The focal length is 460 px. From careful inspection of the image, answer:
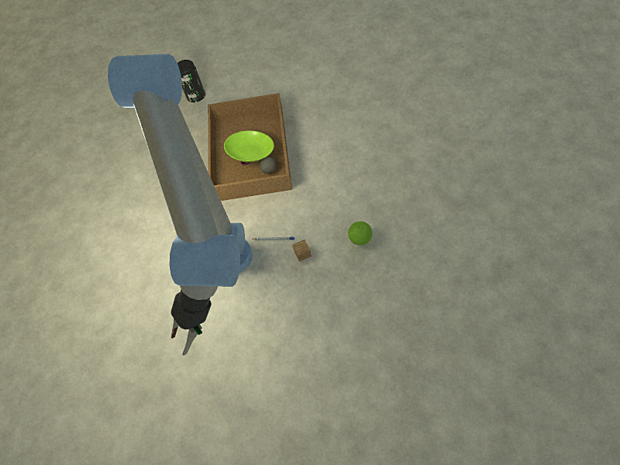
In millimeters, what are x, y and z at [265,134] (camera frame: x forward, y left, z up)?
(1588, 154, 339)

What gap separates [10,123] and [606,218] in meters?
2.143

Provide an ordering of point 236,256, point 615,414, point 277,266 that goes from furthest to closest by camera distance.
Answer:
point 277,266 → point 615,414 → point 236,256

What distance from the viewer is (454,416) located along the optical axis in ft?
3.652

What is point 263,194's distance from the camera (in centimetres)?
151.4

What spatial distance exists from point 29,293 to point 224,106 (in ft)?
2.891

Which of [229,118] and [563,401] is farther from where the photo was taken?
[229,118]

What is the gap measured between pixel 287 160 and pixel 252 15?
925 mm

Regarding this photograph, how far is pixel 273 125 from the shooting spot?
166.6 cm

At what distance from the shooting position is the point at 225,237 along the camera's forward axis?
790 millimetres

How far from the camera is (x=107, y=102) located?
1.825 m

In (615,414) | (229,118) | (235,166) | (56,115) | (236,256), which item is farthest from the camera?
(56,115)

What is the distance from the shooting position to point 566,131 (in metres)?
1.524

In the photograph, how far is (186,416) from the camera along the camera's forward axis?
3.858 ft

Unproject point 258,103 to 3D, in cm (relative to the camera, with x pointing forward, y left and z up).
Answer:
(166.6, 18.7, 46.8)

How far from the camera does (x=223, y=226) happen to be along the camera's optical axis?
3.969 ft

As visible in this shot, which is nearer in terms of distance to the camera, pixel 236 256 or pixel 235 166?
pixel 236 256

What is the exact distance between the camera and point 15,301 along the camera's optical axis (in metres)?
1.401

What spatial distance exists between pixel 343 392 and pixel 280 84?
117.4 cm

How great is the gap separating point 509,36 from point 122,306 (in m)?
1.707

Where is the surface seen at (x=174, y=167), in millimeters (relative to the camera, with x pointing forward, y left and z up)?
(792, 233, 112)

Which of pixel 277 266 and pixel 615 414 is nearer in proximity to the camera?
pixel 615 414

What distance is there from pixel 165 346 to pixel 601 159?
56.85 inches
